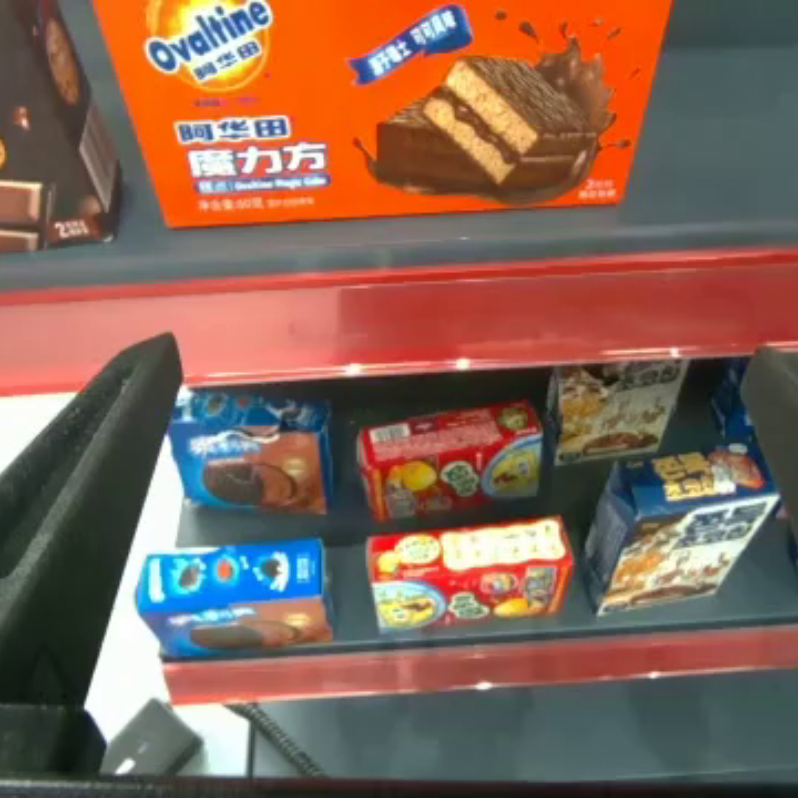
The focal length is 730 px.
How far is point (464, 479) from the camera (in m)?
0.50
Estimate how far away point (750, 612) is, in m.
0.47
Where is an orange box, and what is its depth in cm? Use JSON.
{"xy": [326, 109], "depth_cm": 17.3}
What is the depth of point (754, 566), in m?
0.49
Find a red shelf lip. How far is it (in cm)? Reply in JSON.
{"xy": [415, 320], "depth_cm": 20.1}
